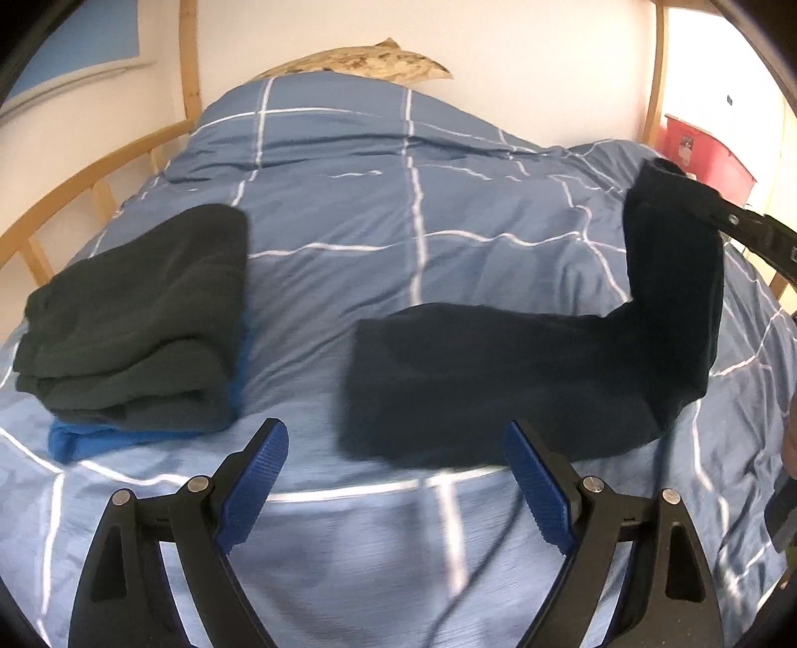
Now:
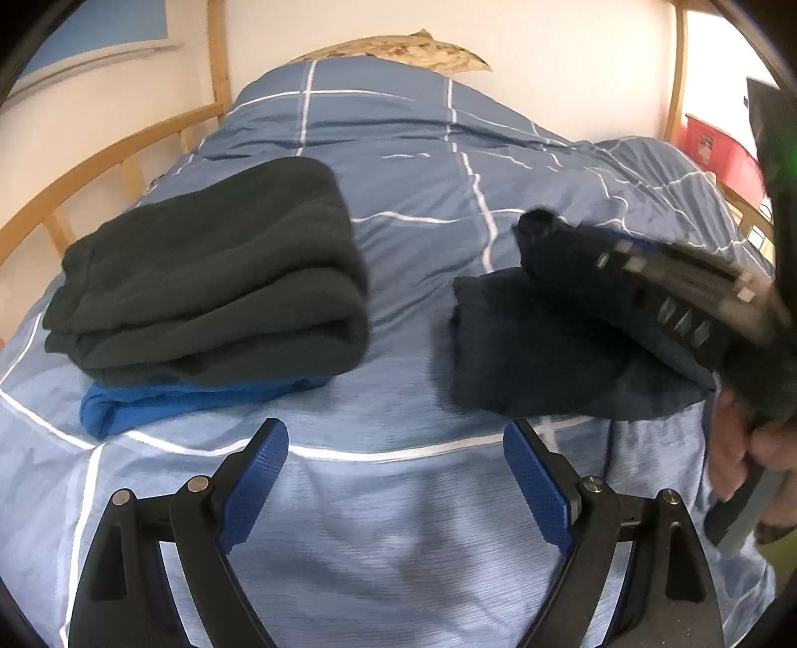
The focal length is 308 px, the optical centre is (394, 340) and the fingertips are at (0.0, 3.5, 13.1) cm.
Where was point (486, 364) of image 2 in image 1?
[376, 413]
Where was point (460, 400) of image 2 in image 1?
[350, 448]
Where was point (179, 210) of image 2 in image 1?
[109, 265]
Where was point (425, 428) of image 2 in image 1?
[322, 474]
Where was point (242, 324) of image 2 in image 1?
[136, 388]
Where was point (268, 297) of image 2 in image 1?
[153, 364]
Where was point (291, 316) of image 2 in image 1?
[165, 385]
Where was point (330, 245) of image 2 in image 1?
[200, 316]
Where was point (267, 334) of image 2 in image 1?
[155, 396]
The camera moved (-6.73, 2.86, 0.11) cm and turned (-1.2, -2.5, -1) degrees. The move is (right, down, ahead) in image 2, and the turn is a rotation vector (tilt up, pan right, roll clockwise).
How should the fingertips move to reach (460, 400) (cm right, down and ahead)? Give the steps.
Same point in image 1: (350, 448)
Lens distortion: small
With the camera's turn undone = (350, 448) rotated by (1.2, 2.5, 1) degrees = (362, 440)
Disparity in x = 362 - 460 = -98 px
Pixels from centre = 362 - 394 = -32 px
Depth = (focal length * move right - pixels from centre * move ahead) / disparity = (308 * (-6.73) - (-32) * 0.11) / (-98) = (-2072.84 - (-3.52)) / (-98) = -2069.32 / (-98) = 21.1 cm
Right of the camera = (x - centre x) * depth / focal length = (460 - 394) * 21.1 / 308 = 4.5 cm
Down from the camera = (y - centre y) * depth / focal length = (400 - 340) * 21.1 / 308 = 4.1 cm
Offset = (right, down, depth) - fingertips = (4.5, 4.1, 21.1) - (0.0, 3.5, 13.1) = (4.5, 0.6, 8.0) cm
Between the fingers? no
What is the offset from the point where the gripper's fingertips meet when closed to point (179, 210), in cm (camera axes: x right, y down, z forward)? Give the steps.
Same point in image 1: (109, 265)
Lens distortion: too large to triangulate
Estimated depth ≈ 17.5 cm
Right of the camera ≈ -16.4 cm
Down from the camera ≈ -9.9 cm
Offset = (right, down, depth) - fingertips = (-16.4, -9.9, 17.5) - (0.0, 3.5, 13.1) = (-16.4, -13.4, 4.4) cm
Between the fingers? no
